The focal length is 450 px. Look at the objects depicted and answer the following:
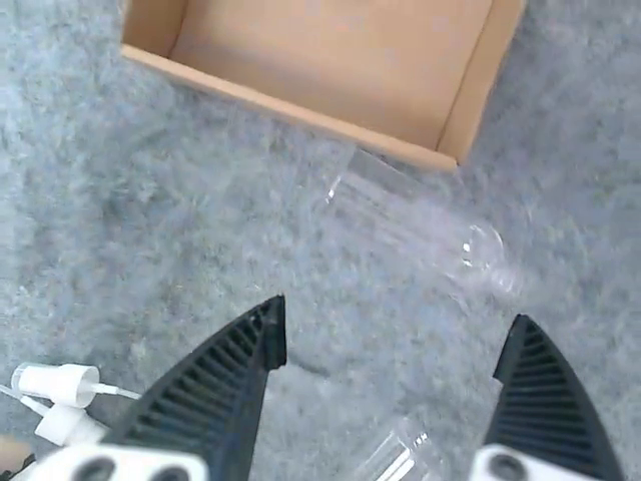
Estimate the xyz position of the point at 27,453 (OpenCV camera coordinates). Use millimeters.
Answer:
(-184, 129, 272)

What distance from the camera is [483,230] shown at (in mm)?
258

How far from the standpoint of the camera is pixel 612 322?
0.878 feet

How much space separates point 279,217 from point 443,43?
0.132 metres

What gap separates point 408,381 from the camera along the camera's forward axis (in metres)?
0.269

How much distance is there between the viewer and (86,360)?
0.877ft

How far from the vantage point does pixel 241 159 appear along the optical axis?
0.253 metres

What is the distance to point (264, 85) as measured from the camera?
0.826ft

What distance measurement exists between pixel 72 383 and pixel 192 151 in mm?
147

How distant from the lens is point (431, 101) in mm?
251

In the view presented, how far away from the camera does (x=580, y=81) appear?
0.250m

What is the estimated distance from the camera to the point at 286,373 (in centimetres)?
26.8

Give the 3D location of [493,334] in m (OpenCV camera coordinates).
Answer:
(0.096, 0.054, 0.266)

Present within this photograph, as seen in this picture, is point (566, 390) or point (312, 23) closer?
point (566, 390)

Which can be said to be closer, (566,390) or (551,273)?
(566,390)

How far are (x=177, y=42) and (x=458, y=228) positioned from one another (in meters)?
0.187

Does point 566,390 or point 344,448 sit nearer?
point 566,390

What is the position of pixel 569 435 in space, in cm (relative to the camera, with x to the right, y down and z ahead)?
(4.3, 3.5, 8.2)

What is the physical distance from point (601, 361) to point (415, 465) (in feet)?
0.419

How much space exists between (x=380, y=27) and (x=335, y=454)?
0.814 ft

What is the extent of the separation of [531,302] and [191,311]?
198mm
